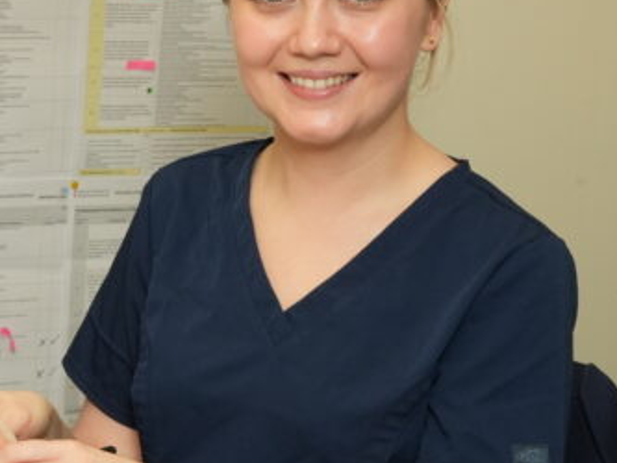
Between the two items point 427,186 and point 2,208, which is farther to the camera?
point 2,208

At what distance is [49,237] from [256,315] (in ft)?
3.52

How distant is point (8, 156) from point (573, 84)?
38.9 inches

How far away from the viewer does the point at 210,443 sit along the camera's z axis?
164 cm

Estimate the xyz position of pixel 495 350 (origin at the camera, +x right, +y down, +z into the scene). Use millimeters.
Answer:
(162, 103, 1564)

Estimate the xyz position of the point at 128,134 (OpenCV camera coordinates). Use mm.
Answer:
(-268, -145, 2675)

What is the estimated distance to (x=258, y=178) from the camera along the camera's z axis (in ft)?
5.81

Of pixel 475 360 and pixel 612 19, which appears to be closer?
pixel 475 360

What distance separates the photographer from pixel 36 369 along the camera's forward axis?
8.82 feet

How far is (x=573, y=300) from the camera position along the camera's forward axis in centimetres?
161

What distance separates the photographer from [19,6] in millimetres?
2544

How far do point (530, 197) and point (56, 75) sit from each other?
2.86ft

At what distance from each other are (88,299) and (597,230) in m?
0.92

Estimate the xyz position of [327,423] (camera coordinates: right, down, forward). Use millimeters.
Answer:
(16, 167, 1576)

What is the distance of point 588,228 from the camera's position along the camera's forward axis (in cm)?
310

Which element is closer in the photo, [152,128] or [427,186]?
[427,186]

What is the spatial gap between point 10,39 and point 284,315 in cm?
106

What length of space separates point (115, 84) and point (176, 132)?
0.42 feet

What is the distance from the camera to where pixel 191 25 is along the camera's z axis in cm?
267

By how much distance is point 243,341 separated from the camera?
1.63 metres

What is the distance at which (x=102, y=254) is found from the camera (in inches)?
106
